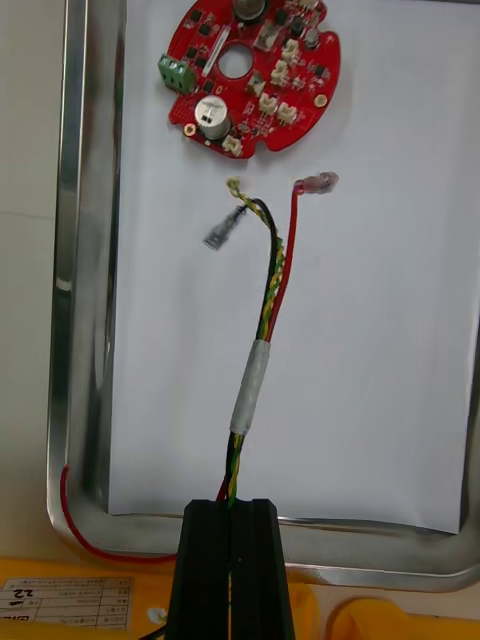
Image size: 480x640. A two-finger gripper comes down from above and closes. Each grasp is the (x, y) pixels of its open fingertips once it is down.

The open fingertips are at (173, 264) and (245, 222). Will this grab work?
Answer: No

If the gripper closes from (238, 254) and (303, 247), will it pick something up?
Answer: Yes

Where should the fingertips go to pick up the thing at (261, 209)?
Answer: [[231, 259], [306, 222]]

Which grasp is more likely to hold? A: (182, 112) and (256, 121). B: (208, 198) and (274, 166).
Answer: A

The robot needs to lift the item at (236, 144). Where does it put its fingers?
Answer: [[186, 150], [252, 116]]

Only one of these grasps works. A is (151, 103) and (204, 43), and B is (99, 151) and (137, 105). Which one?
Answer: A

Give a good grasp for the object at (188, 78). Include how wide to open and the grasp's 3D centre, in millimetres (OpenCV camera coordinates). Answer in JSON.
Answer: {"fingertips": [[160, 101], [194, 47]], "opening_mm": 32, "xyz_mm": [-28, -127, 203]}

